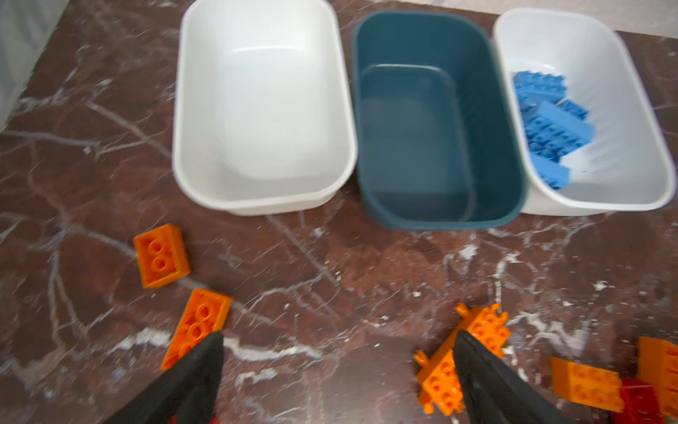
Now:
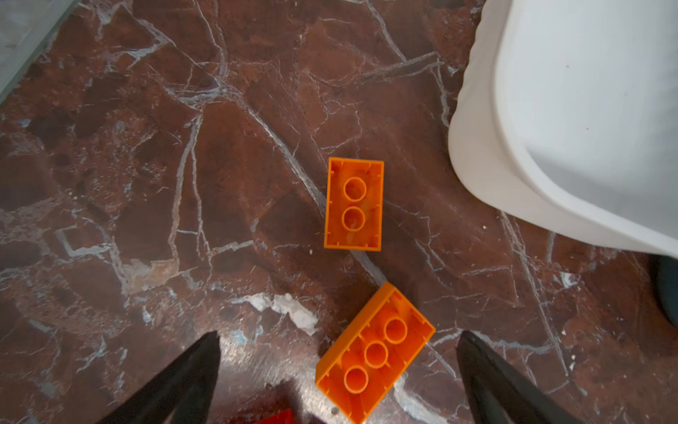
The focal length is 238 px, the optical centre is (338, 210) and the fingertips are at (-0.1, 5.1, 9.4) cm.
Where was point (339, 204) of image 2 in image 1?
[148, 259]
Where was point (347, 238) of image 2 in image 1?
[159, 275]
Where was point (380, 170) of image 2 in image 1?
[167, 229]
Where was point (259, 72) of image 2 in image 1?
[90, 208]
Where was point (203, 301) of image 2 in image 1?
[87, 363]
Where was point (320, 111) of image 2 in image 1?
[135, 212]
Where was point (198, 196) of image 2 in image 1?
[67, 299]
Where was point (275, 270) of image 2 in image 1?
[133, 318]
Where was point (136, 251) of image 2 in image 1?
[30, 356]
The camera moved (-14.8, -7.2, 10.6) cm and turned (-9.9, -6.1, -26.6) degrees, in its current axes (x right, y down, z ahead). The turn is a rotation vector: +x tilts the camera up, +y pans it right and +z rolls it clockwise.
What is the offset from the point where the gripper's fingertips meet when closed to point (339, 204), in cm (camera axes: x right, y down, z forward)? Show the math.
Same point in image 1: (148, 259)
Lens distortion: small
With the camera's turn undone = (148, 259) rotated by (9.9, 6.1, 26.6) degrees = (191, 138)
Shift in x = 191 - 339 = -148 px
Pixels from centre = 191 - 338 = -147 px
Depth = (focal length * move right - pixels from centre * move ahead) / shift = (238 * (-14.8) - (-147) * 10.6) / (-148) = (-3522.4 - (-1558.2)) / (-148) = -1964.2 / (-148) = 13.3 cm
Right of the camera = (x - centre x) * depth / focal length = (339 - 338) * 13.3 / 238 = 0.1 cm
Down from the camera = (y - centre y) * depth / focal length = (204 - 210) * 13.3 / 238 = -0.3 cm
Offset = (right, down, depth) - fingertips = (0.1, -0.3, 13.3) - (-0.1, 5.1, 9.4) = (0.2, -5.4, 3.9) cm
Between the fingers? no
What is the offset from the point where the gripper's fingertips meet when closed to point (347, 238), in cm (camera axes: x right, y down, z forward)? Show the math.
Same point in image 1: (159, 275)
Lens distortion: small
With the camera's turn undone = (159, 275) rotated by (9.9, 6.1, 26.6) degrees = (195, 157)
Shift in x = 195 - 347 = -152 px
Pixels from centre = 195 - 338 = -143 px
Depth = (focal length * move right - pixels from centre * move ahead) / shift = (238 * (-14.8) - (-143) * 10.6) / (-152) = (-3522.4 - (-1515.8)) / (-152) = -2006.6 / (-152) = 13.2 cm
Right of the camera ~ 0.5 cm
Down from the camera ~ 1.4 cm
Offset = (right, down, depth) - fingertips = (0.5, 1.4, 13.2) - (-0.1, 5.1, 9.4) = (0.6, -3.7, 3.8) cm
Between the fingers? no
